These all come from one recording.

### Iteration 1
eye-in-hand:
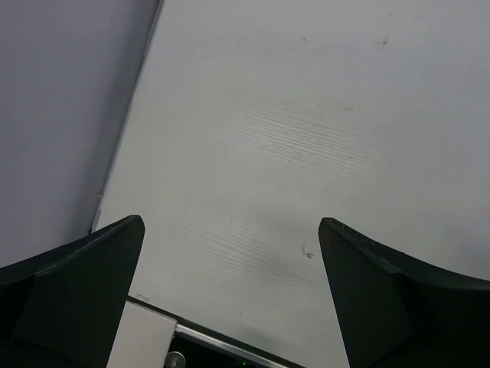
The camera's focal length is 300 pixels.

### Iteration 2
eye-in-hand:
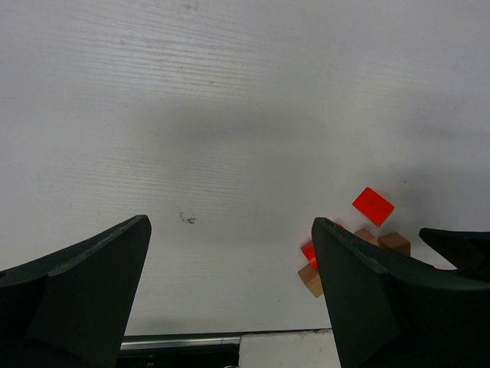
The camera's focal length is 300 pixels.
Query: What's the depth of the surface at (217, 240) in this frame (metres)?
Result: Approximately 0.304 metres.
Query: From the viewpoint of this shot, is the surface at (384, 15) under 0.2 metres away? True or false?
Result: False
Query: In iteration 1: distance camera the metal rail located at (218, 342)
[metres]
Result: Close to 0.394 metres.
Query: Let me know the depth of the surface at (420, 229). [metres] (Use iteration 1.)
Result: I'd say 0.354 metres.
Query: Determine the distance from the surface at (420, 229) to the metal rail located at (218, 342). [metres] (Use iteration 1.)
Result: Best guess: 0.292 metres.
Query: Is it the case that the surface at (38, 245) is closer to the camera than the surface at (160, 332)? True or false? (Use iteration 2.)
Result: True
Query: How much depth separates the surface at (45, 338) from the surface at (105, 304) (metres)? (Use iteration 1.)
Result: Looks like 0.033 metres.
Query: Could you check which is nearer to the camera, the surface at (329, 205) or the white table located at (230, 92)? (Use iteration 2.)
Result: The white table located at (230, 92) is closest.
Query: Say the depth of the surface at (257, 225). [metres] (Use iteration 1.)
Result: Its depth is about 0.384 metres.
